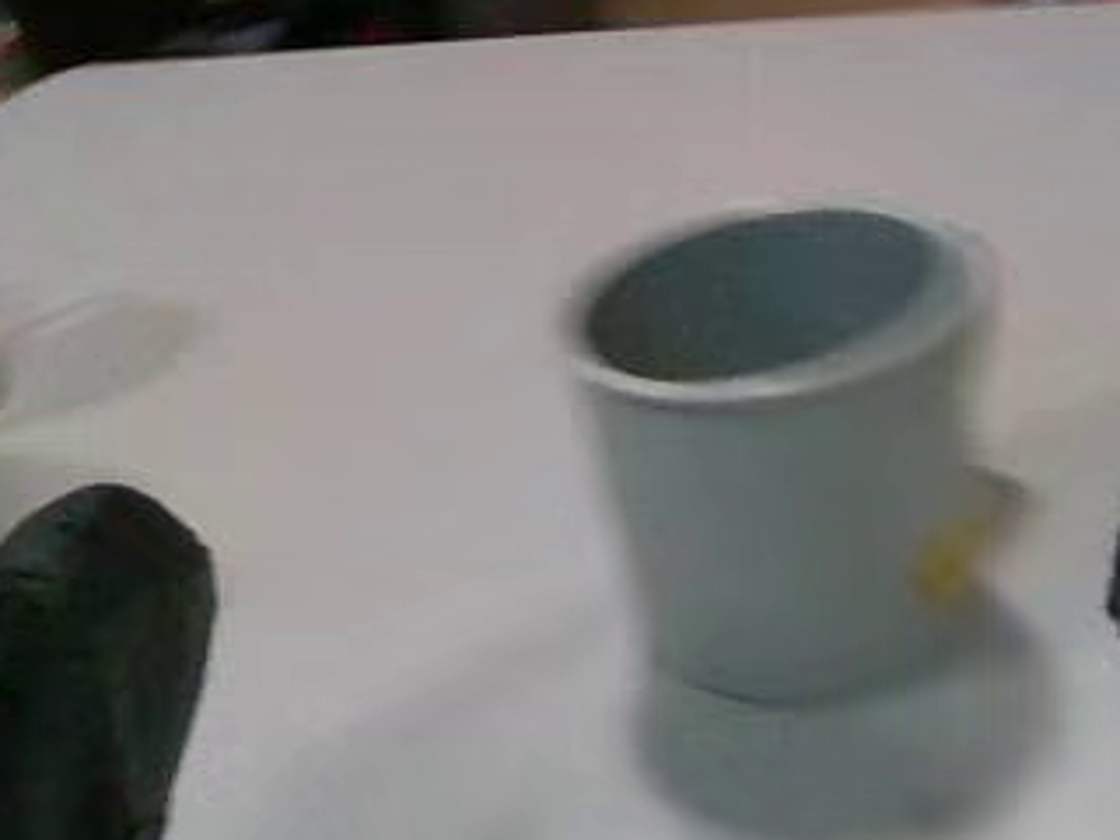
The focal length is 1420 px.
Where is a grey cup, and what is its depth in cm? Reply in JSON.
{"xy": [789, 439], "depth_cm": 25.3}
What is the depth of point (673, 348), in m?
0.31
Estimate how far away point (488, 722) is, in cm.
31.0
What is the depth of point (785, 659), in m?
0.29
